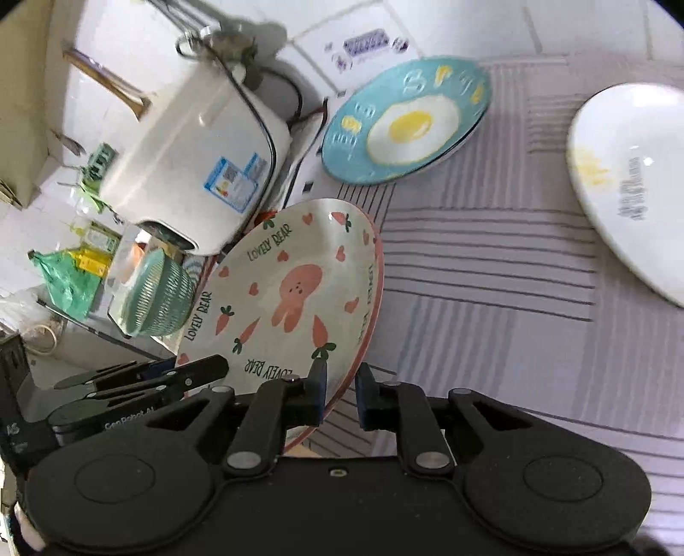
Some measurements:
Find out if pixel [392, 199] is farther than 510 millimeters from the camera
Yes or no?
No.
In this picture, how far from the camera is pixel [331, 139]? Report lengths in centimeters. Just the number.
34.1
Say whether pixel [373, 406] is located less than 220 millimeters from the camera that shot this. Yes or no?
Yes.
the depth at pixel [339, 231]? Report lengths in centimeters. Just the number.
20.4
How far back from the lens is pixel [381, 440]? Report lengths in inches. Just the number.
7.8
